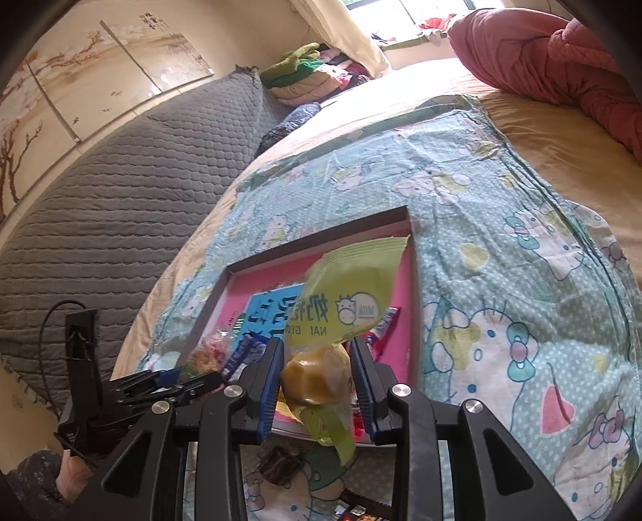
Which of these two is further from the camera: the grey headboard cushion at <120, 192>, the green snack bag at <345, 301>?

The grey headboard cushion

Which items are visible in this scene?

A black gripper, a green snack packet, a pink-lined box holding other packets, a patterned blue cloth, a grey quilted surface, folded clothes and a pink blanket are visible.

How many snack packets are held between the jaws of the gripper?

One packet.

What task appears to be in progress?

The gripper appears to be picking up a snack packet from the box or placing it there.

